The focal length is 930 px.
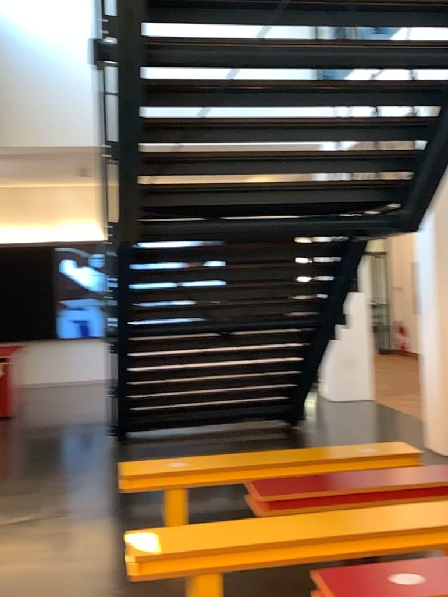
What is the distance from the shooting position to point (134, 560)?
16.1 ft

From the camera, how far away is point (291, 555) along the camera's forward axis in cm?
488

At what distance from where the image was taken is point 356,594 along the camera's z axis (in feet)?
13.4

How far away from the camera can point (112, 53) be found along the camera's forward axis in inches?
193
